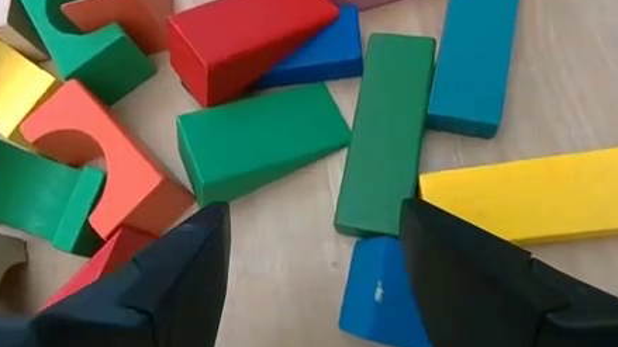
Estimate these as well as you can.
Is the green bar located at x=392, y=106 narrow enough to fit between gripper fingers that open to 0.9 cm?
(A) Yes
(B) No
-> B
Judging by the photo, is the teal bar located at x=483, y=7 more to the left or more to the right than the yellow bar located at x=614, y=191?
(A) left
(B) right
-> A
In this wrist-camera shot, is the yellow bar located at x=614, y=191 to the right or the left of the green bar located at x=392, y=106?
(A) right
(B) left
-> A
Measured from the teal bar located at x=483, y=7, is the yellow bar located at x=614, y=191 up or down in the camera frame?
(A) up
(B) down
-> B
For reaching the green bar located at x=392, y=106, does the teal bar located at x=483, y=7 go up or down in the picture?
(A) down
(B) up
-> A
